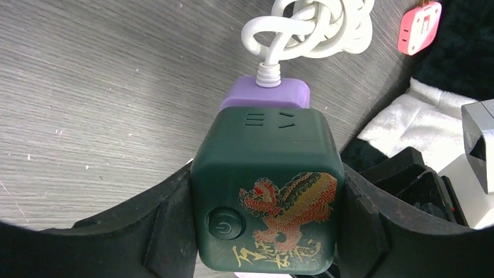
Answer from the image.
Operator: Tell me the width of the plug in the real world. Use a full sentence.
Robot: Width-wise, the plug comes in at 56 mm.
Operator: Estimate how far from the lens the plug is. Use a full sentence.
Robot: The depth of the plug is 111 mm.
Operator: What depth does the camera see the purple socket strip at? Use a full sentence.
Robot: The purple socket strip has a depth from the camera of 172 mm.
